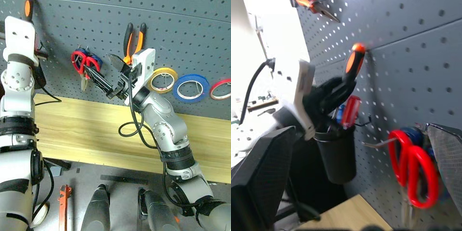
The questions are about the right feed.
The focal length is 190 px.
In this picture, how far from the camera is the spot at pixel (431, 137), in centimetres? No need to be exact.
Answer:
It's 10 centimetres away.
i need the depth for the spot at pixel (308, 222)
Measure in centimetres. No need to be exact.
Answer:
It's 54 centimetres away.
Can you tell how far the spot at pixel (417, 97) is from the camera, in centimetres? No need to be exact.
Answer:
Approximately 24 centimetres.
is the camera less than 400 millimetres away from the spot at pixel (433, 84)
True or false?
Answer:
true
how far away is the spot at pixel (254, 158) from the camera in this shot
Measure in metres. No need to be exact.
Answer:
Around 0.07 metres.
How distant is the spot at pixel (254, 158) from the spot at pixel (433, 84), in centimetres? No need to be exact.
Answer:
That's roughly 20 centimetres.
